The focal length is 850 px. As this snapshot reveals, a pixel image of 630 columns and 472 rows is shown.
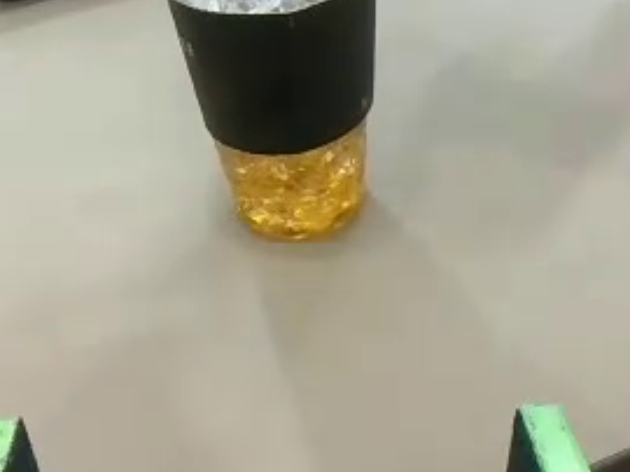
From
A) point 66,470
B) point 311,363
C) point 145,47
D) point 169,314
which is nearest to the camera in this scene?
point 66,470

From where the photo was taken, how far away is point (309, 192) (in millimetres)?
326

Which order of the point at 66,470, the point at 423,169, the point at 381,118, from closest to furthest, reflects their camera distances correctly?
the point at 66,470 < the point at 423,169 < the point at 381,118

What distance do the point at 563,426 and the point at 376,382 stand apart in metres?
0.17

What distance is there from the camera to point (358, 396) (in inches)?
10.97

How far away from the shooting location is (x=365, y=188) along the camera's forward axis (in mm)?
361

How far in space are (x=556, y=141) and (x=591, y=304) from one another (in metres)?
0.10

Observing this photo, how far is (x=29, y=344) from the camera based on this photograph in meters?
0.31

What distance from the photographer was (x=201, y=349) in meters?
0.30

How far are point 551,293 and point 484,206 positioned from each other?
0.06m

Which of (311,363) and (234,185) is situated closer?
(311,363)

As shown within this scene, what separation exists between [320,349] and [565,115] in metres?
0.18

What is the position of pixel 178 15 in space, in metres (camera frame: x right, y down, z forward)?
(-0.048, -0.075, 0.282)

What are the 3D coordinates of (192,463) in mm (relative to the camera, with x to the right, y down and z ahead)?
(-40, 73, 264)

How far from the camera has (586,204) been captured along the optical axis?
34.0 centimetres

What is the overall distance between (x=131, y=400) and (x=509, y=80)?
25.1 cm

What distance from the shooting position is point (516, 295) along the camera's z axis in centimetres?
30.5

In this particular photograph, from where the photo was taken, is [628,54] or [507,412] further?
[628,54]

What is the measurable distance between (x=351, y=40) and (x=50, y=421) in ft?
0.56

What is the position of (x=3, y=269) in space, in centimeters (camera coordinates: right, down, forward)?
(-13.4, 1.6, 34.6)

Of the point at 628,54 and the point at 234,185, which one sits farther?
the point at 628,54

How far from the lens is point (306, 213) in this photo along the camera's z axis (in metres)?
0.33

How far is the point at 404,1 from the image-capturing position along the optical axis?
0.50 m
